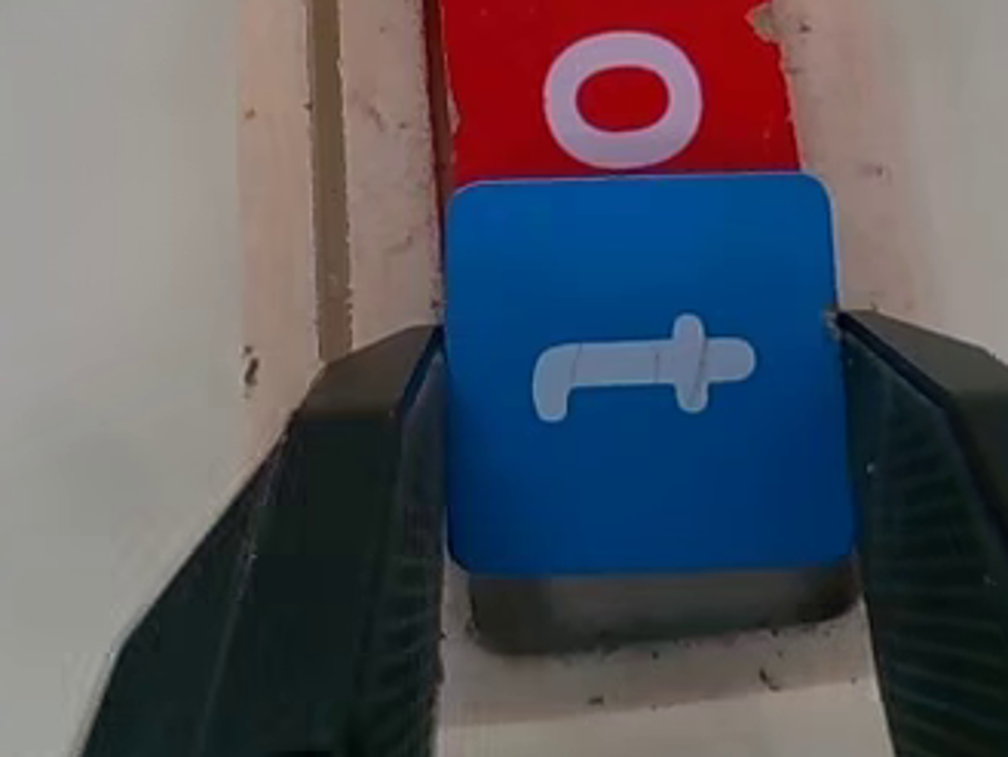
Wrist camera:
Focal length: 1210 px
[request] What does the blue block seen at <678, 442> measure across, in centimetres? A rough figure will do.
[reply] About 3 centimetres across.
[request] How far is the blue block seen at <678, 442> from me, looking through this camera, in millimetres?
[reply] Depth: 91 millimetres.
